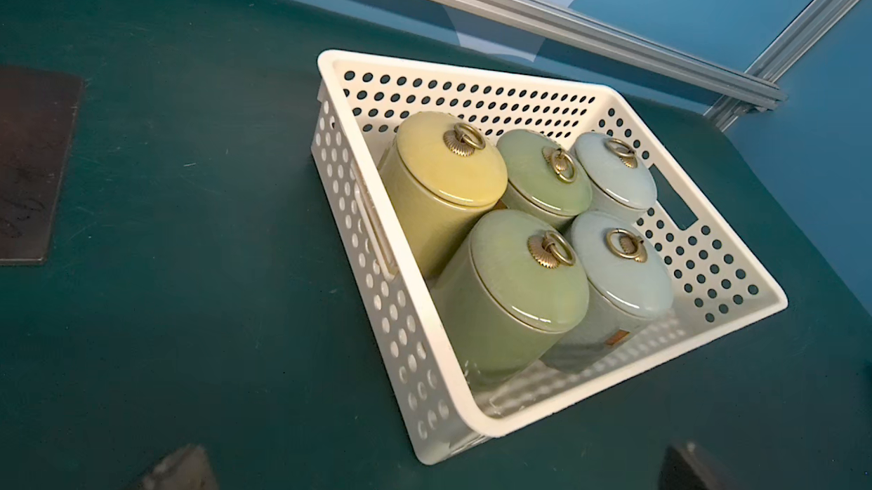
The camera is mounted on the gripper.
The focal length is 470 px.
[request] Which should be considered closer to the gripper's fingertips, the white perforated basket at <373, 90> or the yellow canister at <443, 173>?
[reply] the yellow canister
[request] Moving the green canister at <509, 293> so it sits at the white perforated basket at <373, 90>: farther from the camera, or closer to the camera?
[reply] farther
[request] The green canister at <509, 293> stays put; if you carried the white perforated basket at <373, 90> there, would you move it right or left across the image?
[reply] right
